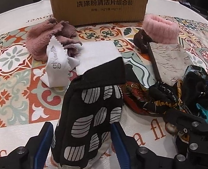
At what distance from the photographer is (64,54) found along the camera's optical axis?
0.478 ft

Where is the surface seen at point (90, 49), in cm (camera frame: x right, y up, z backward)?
(-2.2, 6.1, -22.7)

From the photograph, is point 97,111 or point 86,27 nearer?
point 97,111

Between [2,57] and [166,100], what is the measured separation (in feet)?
0.951

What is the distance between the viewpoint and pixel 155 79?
0.199 m

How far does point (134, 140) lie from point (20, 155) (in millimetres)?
78

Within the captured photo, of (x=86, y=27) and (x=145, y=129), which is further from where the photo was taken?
(x=86, y=27)

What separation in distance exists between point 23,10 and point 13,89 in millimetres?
439

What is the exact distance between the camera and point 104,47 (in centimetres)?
23.3

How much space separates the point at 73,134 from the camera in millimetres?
83

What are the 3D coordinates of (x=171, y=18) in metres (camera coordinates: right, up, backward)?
(0.256, 0.236, -0.403)

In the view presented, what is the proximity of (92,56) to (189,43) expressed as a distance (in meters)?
0.273

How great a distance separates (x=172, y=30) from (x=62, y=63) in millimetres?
216

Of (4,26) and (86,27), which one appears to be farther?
(4,26)

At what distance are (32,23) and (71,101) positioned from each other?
1.161ft

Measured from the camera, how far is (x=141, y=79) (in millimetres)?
196

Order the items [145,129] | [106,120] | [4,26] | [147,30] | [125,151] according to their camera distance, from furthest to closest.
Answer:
[4,26]
[147,30]
[145,129]
[106,120]
[125,151]

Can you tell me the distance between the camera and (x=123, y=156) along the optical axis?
8.0 centimetres

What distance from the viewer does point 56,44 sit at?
154 mm

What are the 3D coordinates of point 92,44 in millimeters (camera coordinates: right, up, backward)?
(-19, 73, -238)

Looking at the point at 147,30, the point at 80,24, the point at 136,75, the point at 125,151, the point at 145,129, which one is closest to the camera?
the point at 125,151

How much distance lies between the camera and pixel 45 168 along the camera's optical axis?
0.357 feet

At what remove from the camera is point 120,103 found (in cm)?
12.9
